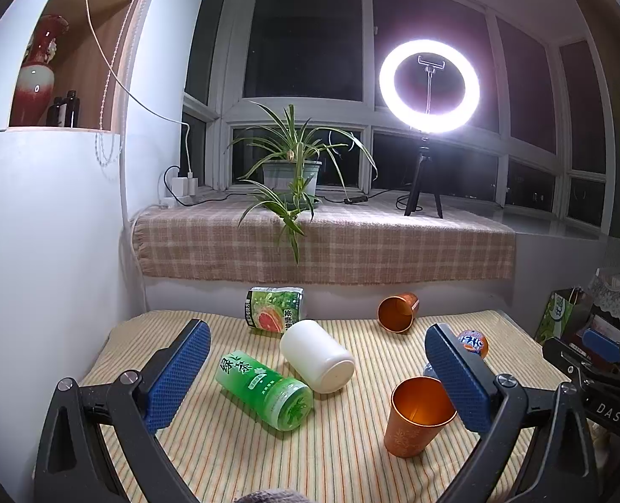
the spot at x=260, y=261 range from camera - 516 millimeters.
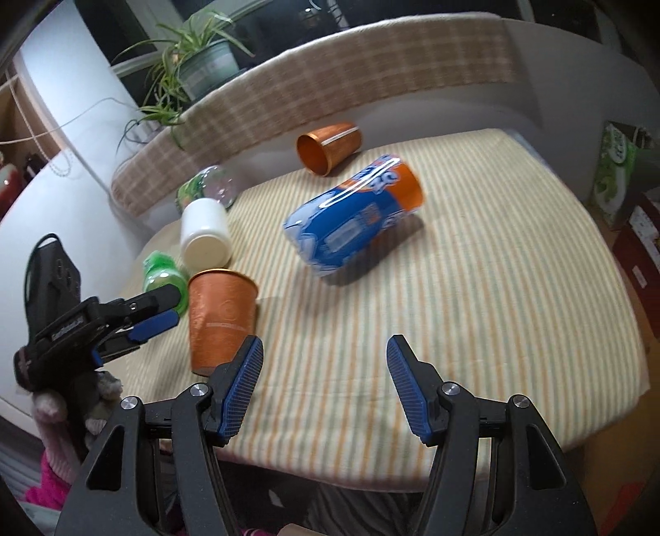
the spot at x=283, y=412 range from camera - 180 millimeters.
